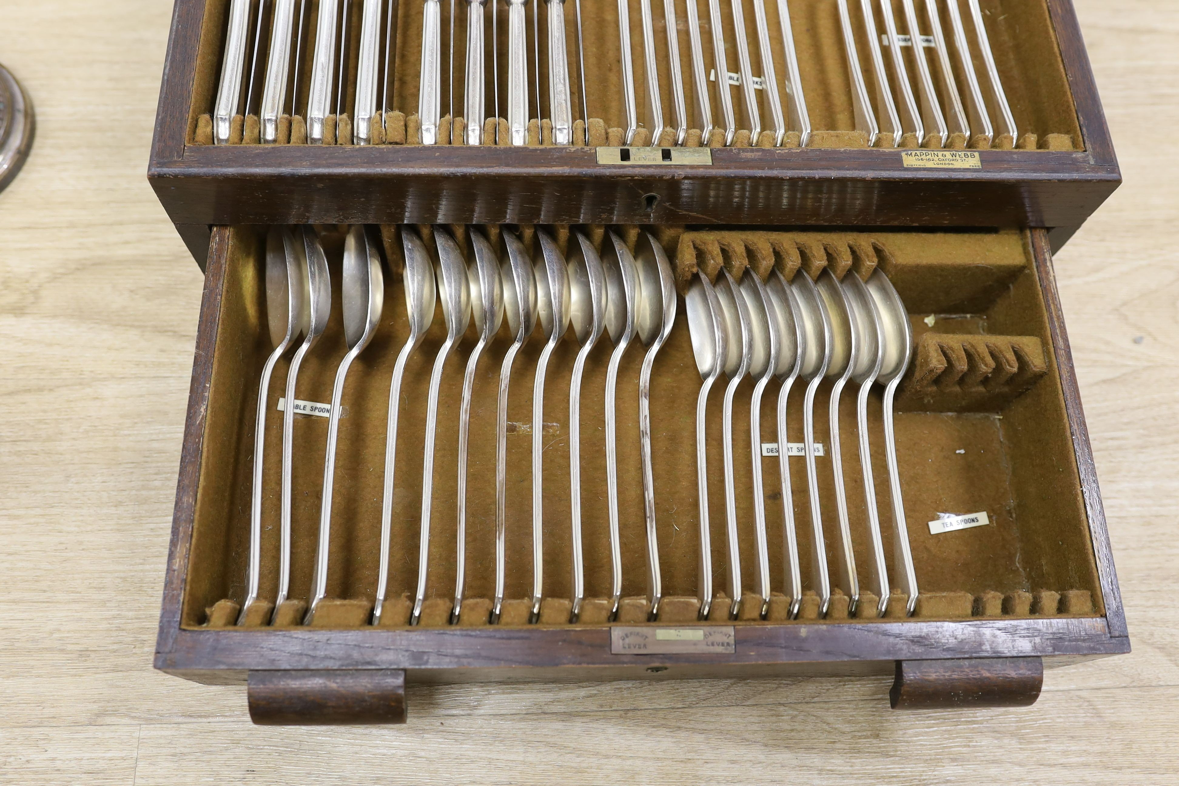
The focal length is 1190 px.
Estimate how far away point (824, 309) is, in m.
0.670
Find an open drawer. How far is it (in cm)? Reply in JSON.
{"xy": [948, 467], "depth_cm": 68.0}
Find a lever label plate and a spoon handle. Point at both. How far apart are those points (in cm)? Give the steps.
Lever label plate: at (672, 640), depth ≈ 56.2 cm
Spoon handle: at (428, 474), depth ≈ 61.4 cm
Offset across the image ≈ 14.3 cm
Depth offset = 61.4 − 56.2 = 5.2 cm
Total distance = √(offset across the image² + depth offset²) = √(14.3² + 5.2²) = 15.2 cm
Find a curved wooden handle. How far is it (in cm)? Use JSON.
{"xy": [967, 682], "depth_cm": 57.4}
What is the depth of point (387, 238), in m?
0.662
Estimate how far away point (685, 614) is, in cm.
57.5
